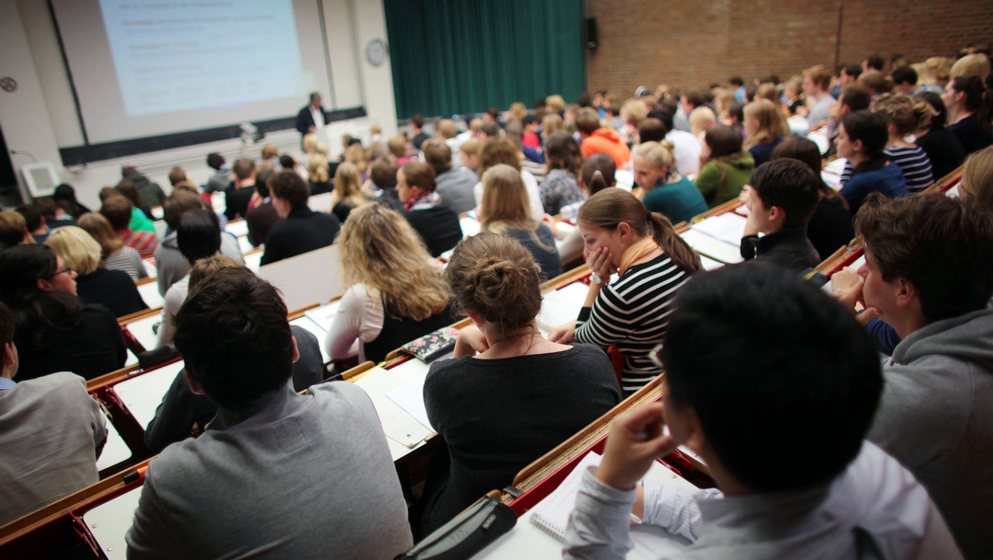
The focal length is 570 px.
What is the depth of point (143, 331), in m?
2.71
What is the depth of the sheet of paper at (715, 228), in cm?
301.2
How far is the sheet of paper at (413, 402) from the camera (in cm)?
175.8
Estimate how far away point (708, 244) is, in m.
2.77
